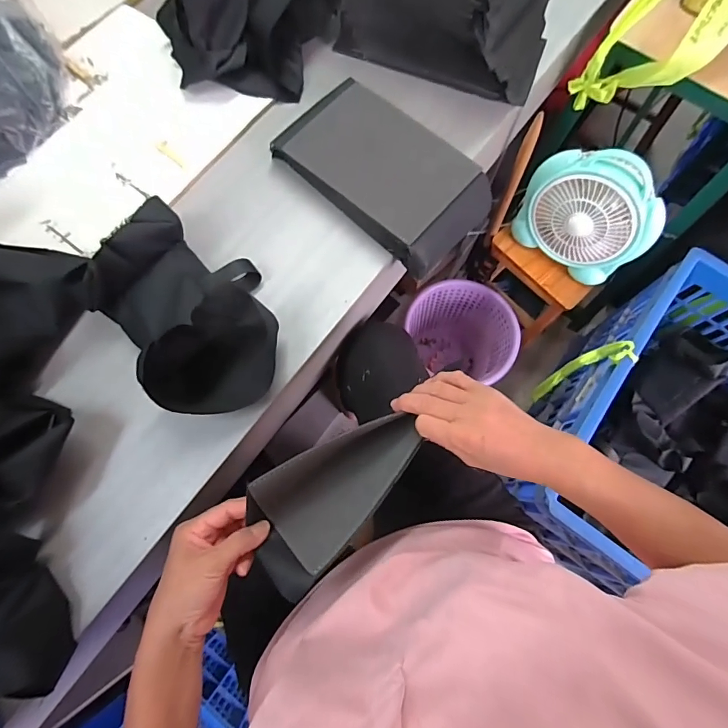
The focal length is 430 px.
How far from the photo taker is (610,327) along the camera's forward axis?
1.071 metres

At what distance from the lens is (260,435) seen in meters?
0.541

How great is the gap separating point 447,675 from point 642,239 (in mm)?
778

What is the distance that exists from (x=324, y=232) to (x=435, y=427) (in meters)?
0.336

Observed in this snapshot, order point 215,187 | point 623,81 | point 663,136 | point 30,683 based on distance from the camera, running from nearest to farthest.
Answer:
point 30,683 < point 215,187 < point 623,81 < point 663,136

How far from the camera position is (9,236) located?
556mm

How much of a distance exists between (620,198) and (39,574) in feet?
3.127

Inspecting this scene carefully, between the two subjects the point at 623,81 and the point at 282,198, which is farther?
the point at 623,81

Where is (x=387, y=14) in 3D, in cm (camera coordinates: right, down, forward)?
(3.2, -47.9, 59.0)

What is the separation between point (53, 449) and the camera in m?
0.438

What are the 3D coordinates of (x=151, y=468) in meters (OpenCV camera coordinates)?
(-0.246, 0.122, 0.499)

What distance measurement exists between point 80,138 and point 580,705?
0.803 meters

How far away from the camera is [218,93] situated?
63.5 centimetres

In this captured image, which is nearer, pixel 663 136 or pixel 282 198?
pixel 282 198

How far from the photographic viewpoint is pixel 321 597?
0.489 m

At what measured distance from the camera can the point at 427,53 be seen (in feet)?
1.984

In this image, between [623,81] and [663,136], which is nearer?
[623,81]

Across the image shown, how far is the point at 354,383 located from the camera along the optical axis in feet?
2.037

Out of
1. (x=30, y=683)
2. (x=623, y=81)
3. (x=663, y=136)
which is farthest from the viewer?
(x=663, y=136)

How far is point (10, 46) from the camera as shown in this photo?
565 millimetres

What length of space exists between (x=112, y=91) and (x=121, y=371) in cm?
43.6

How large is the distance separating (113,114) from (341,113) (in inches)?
13.01

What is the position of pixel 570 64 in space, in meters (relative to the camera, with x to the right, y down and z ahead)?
(0.374, -0.543, 0.780)
